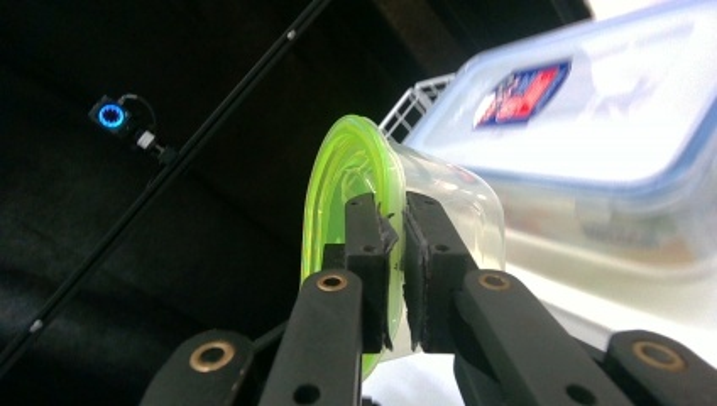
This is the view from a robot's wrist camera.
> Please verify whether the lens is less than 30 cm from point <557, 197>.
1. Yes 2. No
1.
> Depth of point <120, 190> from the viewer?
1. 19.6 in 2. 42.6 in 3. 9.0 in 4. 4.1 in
2.
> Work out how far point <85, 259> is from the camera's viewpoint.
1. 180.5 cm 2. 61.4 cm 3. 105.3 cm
3.
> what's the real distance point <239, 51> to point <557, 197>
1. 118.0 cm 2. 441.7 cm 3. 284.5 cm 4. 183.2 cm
1.
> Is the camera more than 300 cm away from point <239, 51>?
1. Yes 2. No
2.
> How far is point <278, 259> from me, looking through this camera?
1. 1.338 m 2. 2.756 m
1.
